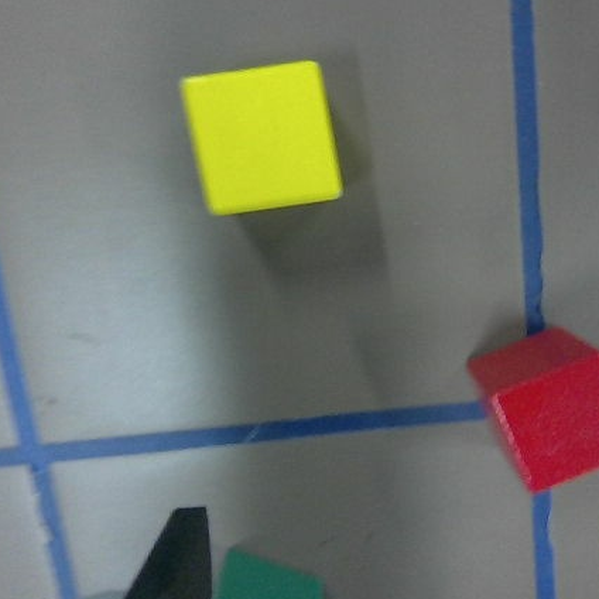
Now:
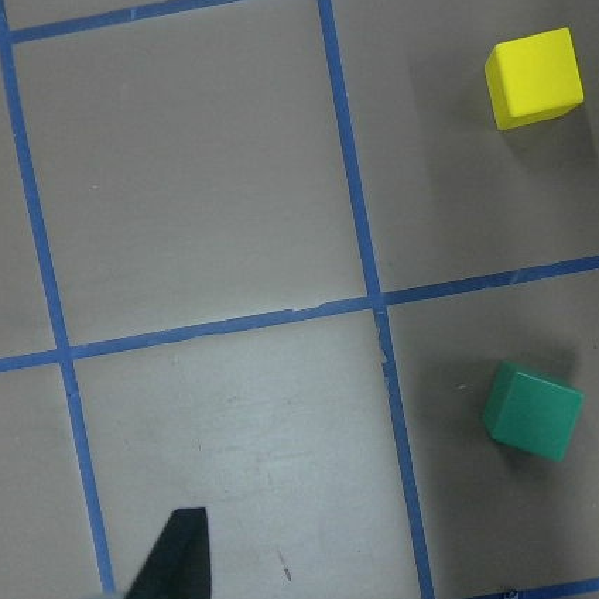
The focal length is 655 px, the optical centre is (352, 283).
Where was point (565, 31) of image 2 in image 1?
[310, 68]
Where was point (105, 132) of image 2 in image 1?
out of view
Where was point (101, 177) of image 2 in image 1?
out of view
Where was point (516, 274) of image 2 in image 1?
[252, 430]
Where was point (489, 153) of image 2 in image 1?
[217, 242]
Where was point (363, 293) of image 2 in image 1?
[11, 441]
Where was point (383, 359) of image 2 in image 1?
[46, 538]
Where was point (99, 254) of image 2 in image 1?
out of view
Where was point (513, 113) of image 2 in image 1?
[214, 212]
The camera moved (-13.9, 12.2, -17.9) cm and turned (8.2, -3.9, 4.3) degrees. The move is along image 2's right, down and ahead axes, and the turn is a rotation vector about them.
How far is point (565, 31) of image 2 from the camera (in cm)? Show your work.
Same point in image 1: (310, 68)
Lens distortion: small
Without the rotation = (310, 68) rotated by (-8.2, 3.9, -4.3) degrees = (343, 170)
Parallax in x = 343 − 565 = -222 px
Pixels from centre = 343 − 352 = -9 px
Depth = (focal length × move right − pixels from centre × move ahead) / parallax = (655 × (-13.9) − (-9) × (-17.9)) / (-222) = (-9104.5 − 161.1) / (-222) = -9265.6 / (-222) = 41.7 cm
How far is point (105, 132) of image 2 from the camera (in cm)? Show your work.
Same point in image 1: out of view, so can't triangulate
Depth by eye ≈ 47.9 cm
